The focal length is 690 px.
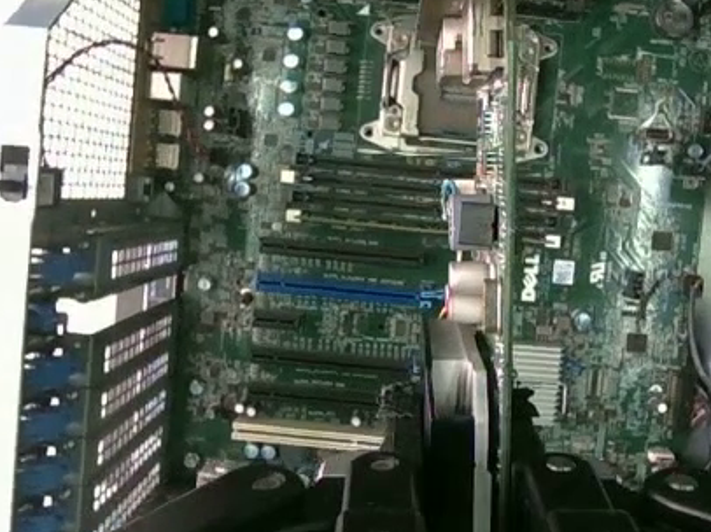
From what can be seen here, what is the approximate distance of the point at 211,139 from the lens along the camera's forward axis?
0.383 metres

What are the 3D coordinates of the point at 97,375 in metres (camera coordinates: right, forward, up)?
(-0.106, 0.299, -0.045)

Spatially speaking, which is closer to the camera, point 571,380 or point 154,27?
point 154,27

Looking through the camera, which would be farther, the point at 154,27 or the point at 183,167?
the point at 183,167

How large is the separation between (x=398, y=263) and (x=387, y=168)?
0.052m

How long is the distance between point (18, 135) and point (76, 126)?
58mm

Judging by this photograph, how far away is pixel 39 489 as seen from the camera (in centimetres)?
28.3

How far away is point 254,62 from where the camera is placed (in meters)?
0.379

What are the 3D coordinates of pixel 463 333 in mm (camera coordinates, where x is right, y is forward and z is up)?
(23, 145, -14)

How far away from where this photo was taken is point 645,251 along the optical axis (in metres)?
0.371

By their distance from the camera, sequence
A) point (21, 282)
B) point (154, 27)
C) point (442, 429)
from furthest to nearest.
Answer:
point (154, 27) → point (21, 282) → point (442, 429)

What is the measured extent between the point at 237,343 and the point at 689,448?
261mm

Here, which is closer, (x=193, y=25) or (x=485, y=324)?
(x=485, y=324)

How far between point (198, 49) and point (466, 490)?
0.296 meters

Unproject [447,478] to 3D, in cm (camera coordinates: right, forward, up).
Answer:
(1.7, 12.5, -3.8)

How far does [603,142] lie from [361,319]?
16.6 cm

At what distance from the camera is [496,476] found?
125 millimetres

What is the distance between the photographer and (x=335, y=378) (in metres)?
0.393

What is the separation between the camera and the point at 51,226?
0.277m

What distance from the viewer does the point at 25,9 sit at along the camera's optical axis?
0.243m

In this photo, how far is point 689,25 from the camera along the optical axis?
0.353m

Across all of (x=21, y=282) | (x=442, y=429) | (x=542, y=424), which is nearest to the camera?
(x=442, y=429)

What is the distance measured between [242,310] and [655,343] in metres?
0.232
